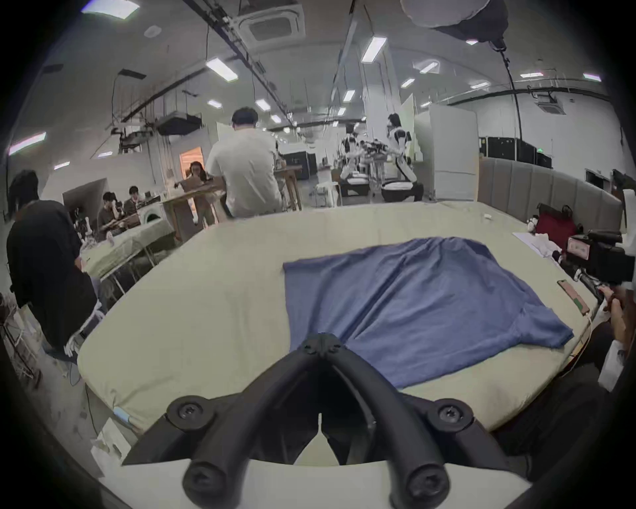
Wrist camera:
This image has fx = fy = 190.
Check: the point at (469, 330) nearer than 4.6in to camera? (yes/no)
no
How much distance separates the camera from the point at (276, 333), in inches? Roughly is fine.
about 13in
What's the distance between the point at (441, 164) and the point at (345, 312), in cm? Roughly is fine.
about 342cm
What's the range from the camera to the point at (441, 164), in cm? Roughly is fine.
about 254cm
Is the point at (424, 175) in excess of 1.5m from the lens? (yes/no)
yes
